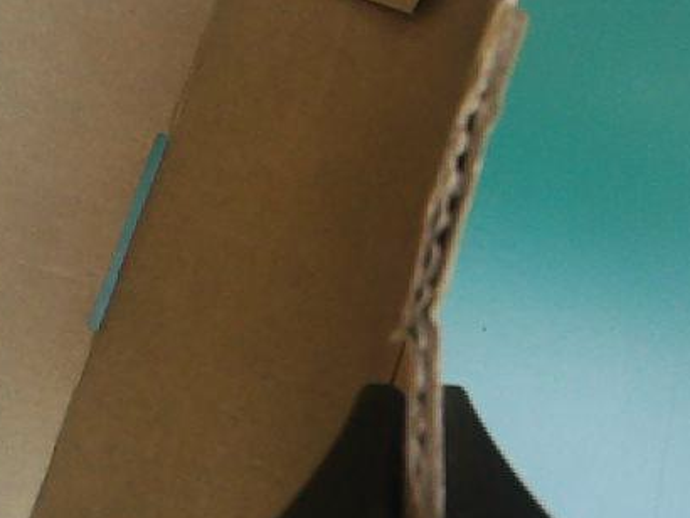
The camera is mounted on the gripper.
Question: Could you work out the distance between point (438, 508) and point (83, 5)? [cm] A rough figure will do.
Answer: 20 cm

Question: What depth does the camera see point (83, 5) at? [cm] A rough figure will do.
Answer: 24 cm

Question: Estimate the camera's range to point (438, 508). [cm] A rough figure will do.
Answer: 9 cm

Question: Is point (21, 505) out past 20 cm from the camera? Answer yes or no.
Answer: Yes

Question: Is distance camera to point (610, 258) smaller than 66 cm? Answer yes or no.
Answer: Yes

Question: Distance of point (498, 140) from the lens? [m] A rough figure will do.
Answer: 0.34 m

